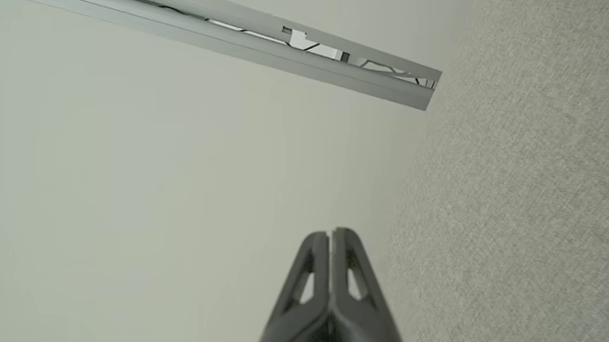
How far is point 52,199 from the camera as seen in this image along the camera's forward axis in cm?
79.3

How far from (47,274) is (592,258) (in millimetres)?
931

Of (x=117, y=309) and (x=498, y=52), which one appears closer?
(x=498, y=52)

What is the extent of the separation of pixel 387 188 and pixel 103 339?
2.193 ft

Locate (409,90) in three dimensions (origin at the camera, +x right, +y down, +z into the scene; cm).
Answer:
(16.6, -12.8, 71.6)

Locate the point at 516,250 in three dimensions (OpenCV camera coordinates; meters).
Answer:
(0.105, 0.040, 0.215)

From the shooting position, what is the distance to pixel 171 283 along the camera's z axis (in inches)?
34.46

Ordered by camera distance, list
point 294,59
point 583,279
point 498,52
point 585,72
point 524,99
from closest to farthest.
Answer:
point 583,279 < point 585,72 < point 524,99 < point 498,52 < point 294,59

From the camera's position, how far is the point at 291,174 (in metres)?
0.778

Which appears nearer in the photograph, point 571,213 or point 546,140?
point 571,213

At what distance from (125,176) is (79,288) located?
0.274m

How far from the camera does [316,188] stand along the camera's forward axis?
789mm

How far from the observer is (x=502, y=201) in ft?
0.787

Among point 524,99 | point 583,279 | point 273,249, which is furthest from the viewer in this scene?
point 273,249

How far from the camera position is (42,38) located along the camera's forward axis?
0.683m

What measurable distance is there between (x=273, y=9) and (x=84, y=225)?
50.5 cm

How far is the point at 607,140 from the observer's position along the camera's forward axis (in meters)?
0.181

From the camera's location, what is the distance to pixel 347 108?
2.387 feet

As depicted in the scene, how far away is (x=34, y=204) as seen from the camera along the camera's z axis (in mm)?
797

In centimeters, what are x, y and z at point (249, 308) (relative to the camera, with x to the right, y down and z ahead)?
(-11.5, 28.3, 90.7)

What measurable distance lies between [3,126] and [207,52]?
0.355 meters

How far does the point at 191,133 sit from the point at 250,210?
0.168 metres

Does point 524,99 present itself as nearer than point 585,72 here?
No
